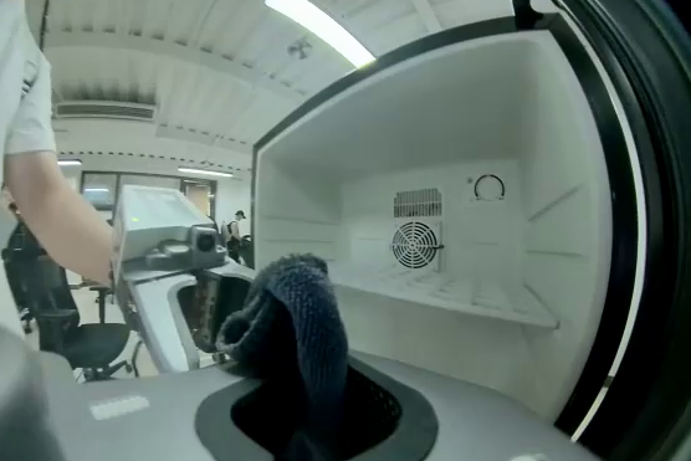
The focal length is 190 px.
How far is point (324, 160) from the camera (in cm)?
30.4
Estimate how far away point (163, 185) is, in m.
3.447
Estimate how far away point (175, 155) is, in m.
3.191
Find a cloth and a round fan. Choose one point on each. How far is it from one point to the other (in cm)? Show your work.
Cloth: pixel (276, 311), depth ≈ 8.2 cm
Round fan: pixel (414, 246), depth ≈ 30.6 cm
Gap across the image ≈ 18.5 cm
Depth gap = 30.6 - 8.2 = 22.4 cm
Total distance = sqrt(gap across the image^2 + depth gap^2) = sqrt(18.5^2 + 22.4^2) = 29.1 cm
